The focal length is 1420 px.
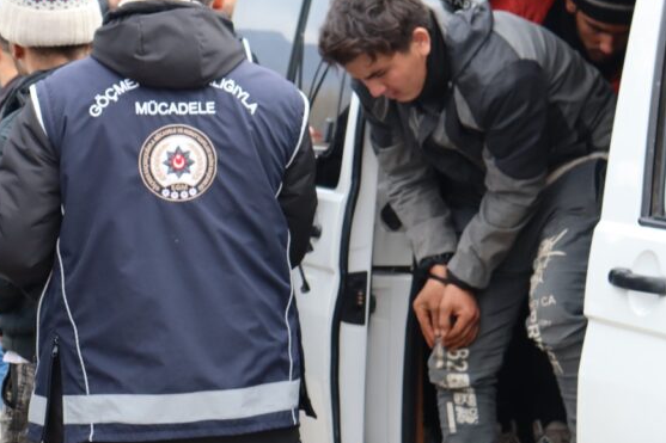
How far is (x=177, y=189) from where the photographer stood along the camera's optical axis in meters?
2.74

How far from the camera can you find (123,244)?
107 inches

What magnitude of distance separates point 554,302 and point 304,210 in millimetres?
799

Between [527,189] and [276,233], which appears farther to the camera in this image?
[527,189]

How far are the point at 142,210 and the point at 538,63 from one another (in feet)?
4.12

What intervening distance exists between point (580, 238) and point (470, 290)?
1.01ft

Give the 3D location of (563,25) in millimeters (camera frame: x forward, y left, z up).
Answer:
(4217, -679, 577)

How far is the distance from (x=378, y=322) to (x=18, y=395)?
38.3 inches

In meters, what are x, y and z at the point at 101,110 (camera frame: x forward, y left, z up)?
(2.75, 0.45, 0.22)

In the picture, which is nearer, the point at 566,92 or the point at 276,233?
the point at 276,233

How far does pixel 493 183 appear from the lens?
359 centimetres

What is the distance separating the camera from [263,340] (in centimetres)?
281

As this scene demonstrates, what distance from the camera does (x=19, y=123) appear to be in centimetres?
280

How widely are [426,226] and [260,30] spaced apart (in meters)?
1.22

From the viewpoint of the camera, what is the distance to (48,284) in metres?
2.87

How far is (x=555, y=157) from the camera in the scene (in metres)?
3.69

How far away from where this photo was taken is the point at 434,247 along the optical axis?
3.65 m

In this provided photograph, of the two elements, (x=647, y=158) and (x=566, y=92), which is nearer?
(x=647, y=158)

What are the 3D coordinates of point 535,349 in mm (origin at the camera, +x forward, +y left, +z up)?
(4361, -617, -391)

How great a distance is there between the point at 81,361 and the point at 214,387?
10.5 inches

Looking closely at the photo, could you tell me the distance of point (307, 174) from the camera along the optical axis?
2989 millimetres
